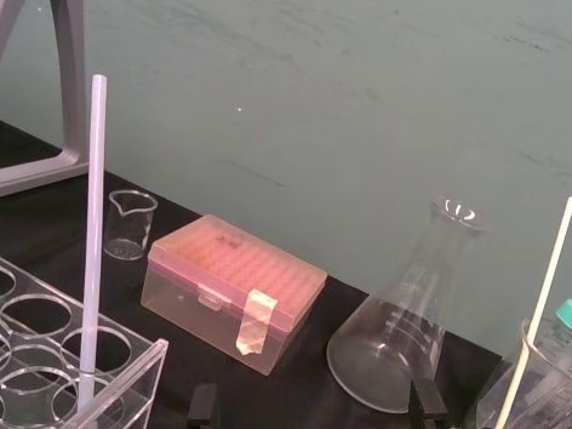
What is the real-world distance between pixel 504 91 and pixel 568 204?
1.029 feet

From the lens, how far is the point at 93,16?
792mm

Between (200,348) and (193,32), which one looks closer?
(200,348)

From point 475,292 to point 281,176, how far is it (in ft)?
1.126

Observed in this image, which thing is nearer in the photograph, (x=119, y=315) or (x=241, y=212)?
(x=119, y=315)

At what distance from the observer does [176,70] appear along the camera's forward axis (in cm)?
77.1

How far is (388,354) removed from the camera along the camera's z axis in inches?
13.26

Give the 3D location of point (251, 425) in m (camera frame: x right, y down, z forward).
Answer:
(-0.021, 0.132, 0.293)

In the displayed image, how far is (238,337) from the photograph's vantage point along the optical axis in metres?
0.330

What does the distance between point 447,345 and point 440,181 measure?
297mm

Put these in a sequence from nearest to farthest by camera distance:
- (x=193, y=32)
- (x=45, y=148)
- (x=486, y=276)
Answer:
1. (x=45, y=148)
2. (x=486, y=276)
3. (x=193, y=32)

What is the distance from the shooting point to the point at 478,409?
0.349 metres

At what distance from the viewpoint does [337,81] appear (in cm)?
68.9

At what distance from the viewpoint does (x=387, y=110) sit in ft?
2.219

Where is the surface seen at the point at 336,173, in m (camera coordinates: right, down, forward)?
(0.077, -0.061, 0.729)

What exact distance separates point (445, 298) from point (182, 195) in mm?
593

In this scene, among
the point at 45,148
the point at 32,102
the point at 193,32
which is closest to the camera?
the point at 45,148

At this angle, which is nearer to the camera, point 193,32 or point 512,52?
point 512,52

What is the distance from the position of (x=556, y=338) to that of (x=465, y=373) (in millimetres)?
111

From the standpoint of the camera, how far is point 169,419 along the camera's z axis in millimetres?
278

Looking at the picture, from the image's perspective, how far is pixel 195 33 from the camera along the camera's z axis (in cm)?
74.1

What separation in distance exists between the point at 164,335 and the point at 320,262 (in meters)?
0.465

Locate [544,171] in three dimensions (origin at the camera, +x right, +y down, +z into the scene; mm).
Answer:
(341, -57, 627)
